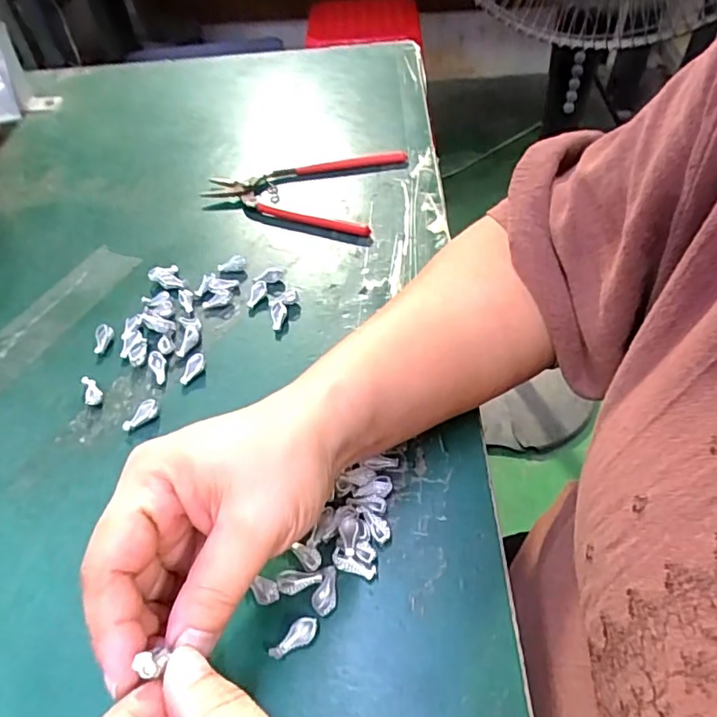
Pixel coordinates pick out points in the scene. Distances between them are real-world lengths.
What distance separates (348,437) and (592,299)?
13.9cm

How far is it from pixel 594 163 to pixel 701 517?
0.172m

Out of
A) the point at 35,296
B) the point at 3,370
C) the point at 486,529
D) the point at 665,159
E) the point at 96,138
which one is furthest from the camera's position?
the point at 96,138

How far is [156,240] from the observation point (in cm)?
44.3

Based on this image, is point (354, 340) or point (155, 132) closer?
point (354, 340)

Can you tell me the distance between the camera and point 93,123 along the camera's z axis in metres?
0.578

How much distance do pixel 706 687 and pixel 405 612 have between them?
12.4cm

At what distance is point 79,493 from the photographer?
30.4cm

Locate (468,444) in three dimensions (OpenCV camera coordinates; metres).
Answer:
(0.060, 0.047, 0.305)

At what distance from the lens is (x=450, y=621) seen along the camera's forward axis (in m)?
0.249

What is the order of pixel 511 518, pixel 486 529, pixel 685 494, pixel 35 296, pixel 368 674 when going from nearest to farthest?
pixel 685 494 < pixel 368 674 < pixel 486 529 < pixel 35 296 < pixel 511 518

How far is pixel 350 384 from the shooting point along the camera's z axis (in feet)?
0.791

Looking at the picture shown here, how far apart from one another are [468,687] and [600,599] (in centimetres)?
6.9

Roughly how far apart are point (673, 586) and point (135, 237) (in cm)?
42.6

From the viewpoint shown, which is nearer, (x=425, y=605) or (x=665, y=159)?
(x=665, y=159)

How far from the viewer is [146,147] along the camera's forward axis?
0.544 metres

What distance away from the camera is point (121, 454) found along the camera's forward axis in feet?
1.040

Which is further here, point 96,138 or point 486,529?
point 96,138

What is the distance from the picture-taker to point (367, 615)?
25.3cm

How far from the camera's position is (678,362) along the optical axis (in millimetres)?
196

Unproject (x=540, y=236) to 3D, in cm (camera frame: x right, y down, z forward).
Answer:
(9.6, -6.5, 29.5)

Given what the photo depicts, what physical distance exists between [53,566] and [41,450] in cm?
7.2

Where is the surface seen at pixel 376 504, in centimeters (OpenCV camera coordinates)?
(0.9, 7.2, 27.7)
